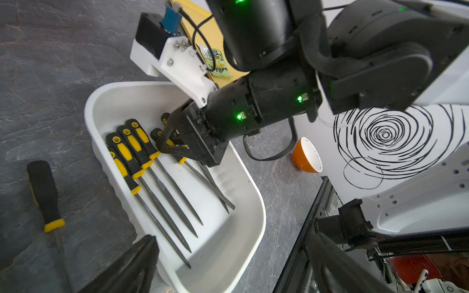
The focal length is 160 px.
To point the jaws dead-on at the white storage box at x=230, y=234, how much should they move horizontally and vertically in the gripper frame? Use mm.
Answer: Move the gripper 4 millimeters to the left and 142 millimeters down.
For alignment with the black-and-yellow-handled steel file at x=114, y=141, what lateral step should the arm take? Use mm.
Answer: That's 145 millimeters to the left.
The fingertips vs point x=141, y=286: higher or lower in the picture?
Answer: In the picture, the fingertips appear higher than point x=141, y=286.
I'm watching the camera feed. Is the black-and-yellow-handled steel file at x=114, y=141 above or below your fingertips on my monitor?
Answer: In the image, the black-and-yellow-handled steel file at x=114, y=141 is above the fingertips.
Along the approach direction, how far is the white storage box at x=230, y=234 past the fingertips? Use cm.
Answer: 11.1 centimeters or so.
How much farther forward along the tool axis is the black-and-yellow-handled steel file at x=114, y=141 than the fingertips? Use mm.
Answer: Approximately 120 millimeters.
